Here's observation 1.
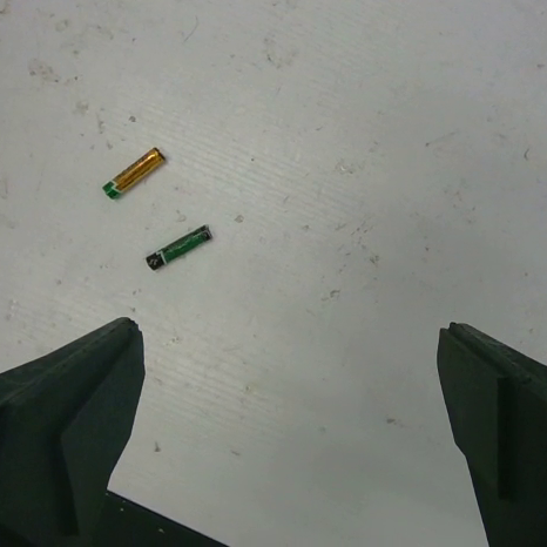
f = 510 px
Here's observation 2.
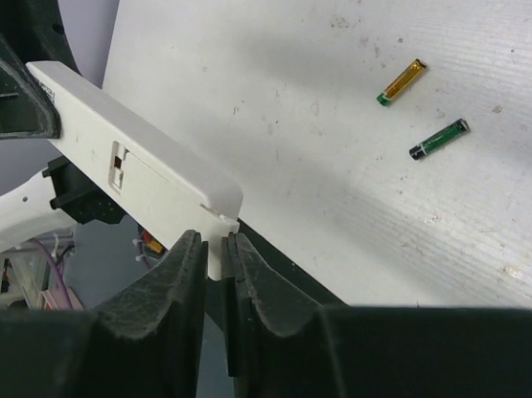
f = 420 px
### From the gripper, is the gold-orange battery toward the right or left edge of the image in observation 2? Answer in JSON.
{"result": "right"}

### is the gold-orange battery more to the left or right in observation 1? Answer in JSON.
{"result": "left"}

